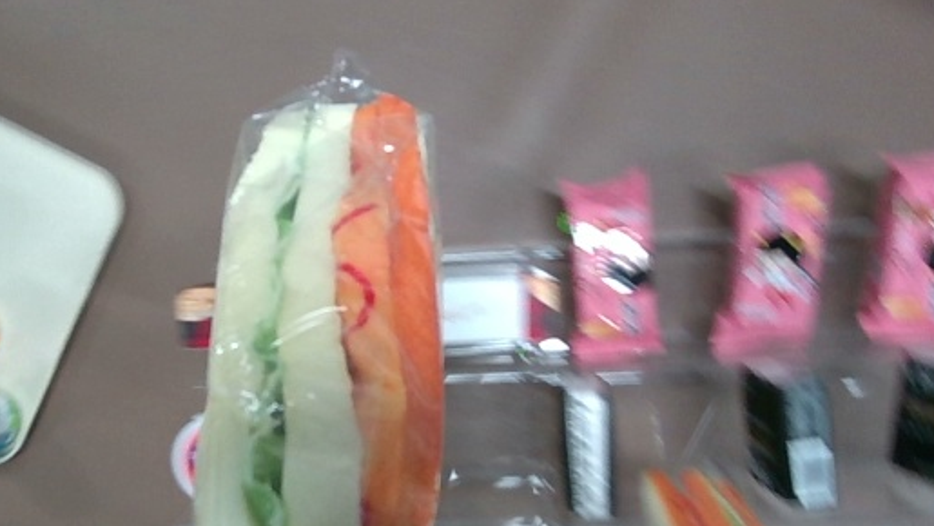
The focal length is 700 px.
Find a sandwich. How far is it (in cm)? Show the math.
Position in the image: (327, 387)
Opposite edges: (207, 394), (442, 415)
Apparent size = √((442 - 207)² + (415 - 394)²) = 236 px
Actual size ≈ 3.7 cm
Depth = focal length · actual size / apparent size = 700 · 3.7 / 236 = 11.0 cm
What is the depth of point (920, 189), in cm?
45.3
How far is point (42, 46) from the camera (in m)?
0.560
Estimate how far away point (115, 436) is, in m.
0.578
